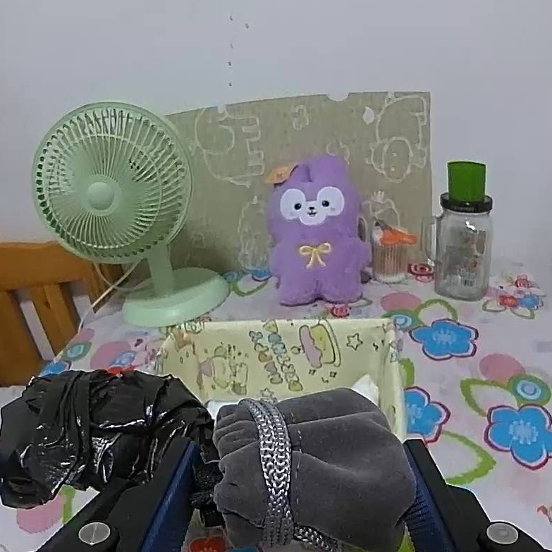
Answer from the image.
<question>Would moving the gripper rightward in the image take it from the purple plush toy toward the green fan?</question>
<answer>no</answer>
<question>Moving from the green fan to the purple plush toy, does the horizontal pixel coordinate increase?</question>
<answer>yes</answer>
